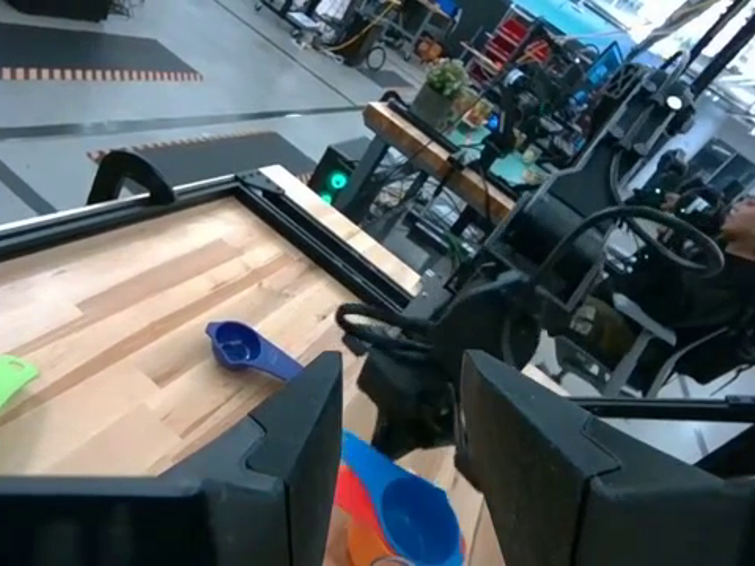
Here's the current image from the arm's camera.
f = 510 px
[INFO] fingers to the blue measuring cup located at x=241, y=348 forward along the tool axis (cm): 36.7
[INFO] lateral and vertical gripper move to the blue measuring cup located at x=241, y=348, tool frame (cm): left by 13.3, down by 17.9
